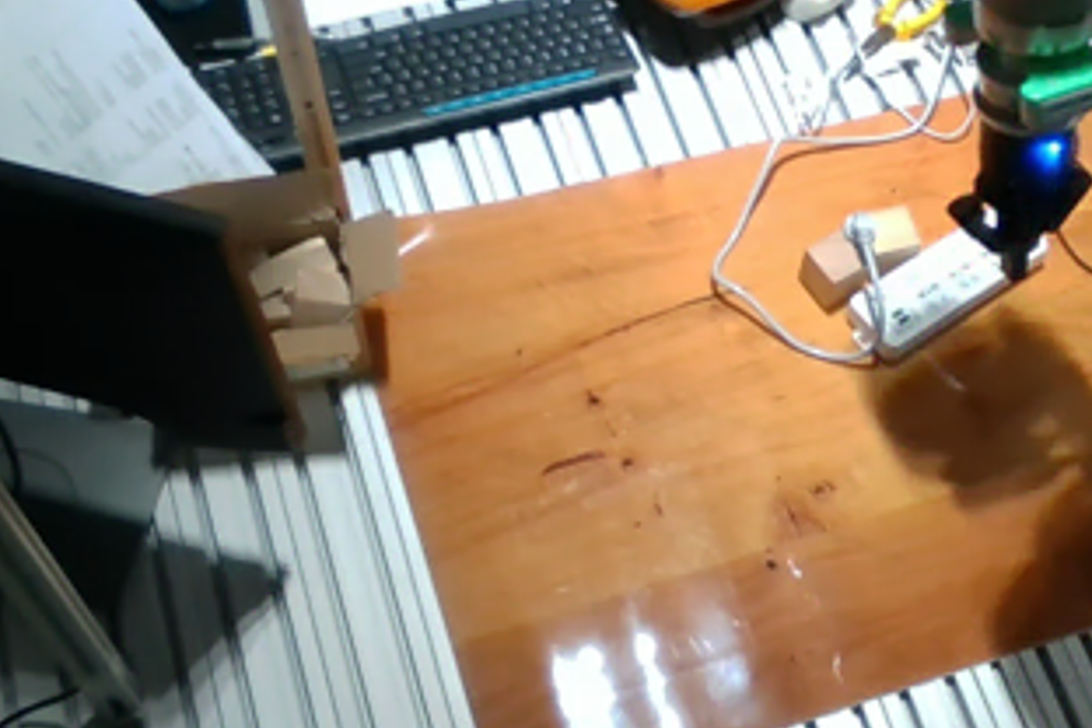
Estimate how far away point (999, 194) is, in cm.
125.9
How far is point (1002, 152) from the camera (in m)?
1.22
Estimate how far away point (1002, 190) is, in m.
1.26
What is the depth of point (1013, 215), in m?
1.27
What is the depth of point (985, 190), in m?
1.25
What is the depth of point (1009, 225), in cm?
128.8
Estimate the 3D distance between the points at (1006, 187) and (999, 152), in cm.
4.0
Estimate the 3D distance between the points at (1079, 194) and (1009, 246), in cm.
7.0
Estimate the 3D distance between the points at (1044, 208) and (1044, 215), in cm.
0.7
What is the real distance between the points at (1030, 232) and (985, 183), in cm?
7.8
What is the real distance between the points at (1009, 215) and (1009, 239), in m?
0.03
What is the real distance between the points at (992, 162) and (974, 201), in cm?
3.7
